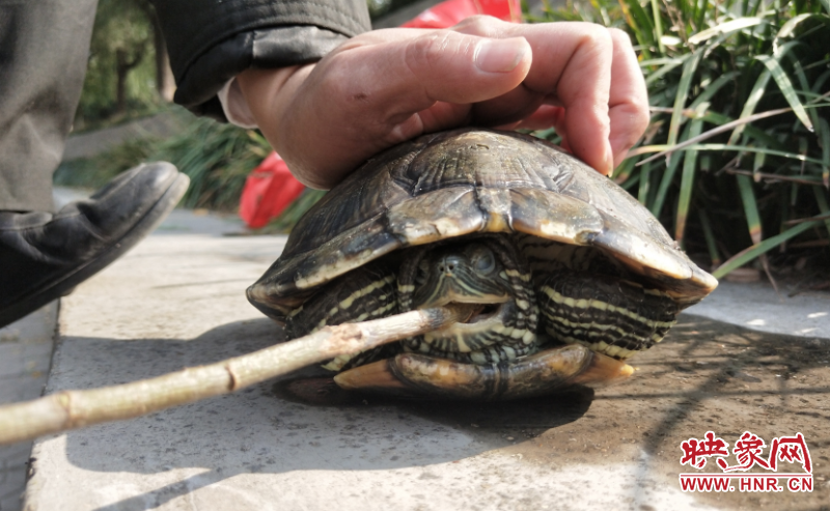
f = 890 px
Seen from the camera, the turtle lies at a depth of 0.320 m.
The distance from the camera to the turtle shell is 0.305 m.
